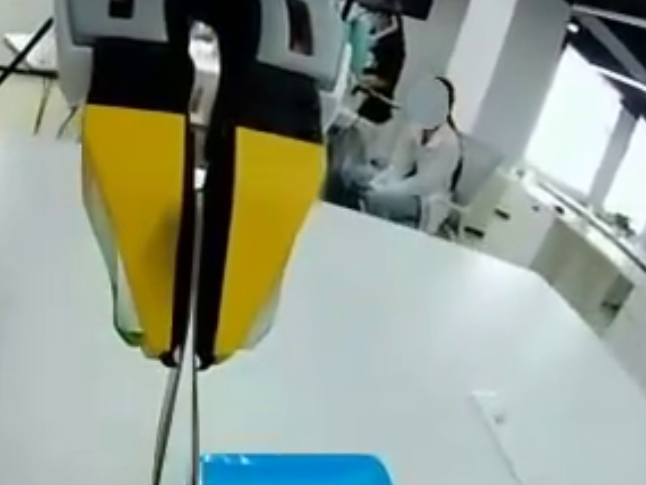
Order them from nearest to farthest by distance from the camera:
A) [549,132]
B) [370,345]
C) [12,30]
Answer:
[370,345]
[12,30]
[549,132]

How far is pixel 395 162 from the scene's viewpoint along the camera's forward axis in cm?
249.8

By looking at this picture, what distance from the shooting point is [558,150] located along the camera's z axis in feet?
15.215

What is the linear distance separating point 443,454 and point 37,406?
0.326 m

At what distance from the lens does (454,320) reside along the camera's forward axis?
63.8 cm

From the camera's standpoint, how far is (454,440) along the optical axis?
1.335 feet

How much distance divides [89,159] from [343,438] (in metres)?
0.321

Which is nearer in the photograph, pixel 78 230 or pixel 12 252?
pixel 12 252

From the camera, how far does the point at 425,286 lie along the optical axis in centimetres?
69.9

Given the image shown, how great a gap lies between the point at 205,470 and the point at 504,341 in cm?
54.6

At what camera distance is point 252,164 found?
0.095 m

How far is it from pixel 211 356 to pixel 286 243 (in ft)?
0.085

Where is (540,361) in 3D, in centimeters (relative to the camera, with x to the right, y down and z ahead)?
(33.9, 16.3, 65.8)

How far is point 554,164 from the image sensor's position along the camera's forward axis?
4.676 meters

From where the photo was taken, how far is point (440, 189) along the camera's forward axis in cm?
243.8

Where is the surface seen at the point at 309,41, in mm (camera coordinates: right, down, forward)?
(-1, -53, 120)

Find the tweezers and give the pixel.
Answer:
[177, 386]

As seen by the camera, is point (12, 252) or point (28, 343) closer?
point (28, 343)
